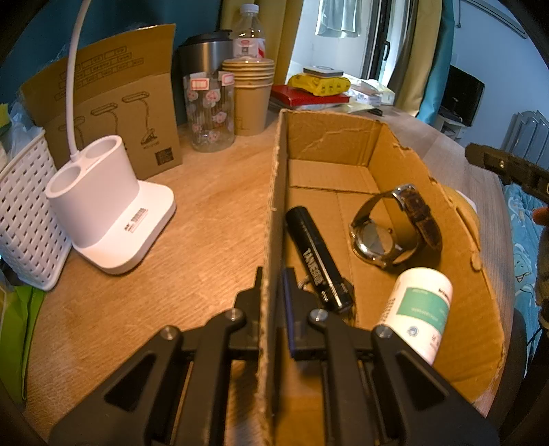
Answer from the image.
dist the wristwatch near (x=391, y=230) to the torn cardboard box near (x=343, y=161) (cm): 10.9
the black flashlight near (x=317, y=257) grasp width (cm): 1.9
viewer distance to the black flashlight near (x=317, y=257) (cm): 13.4
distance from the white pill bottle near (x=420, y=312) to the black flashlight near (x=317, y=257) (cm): 7.4
